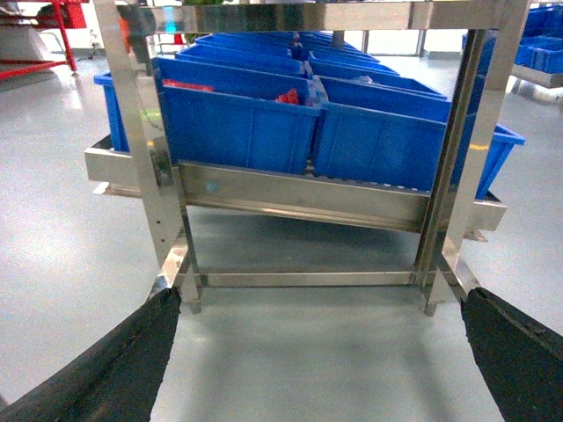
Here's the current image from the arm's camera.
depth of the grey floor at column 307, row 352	76.4 cm
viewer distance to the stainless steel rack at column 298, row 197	81.3 cm
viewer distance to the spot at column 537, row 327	8.1 cm
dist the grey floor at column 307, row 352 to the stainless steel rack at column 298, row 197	34.4 cm
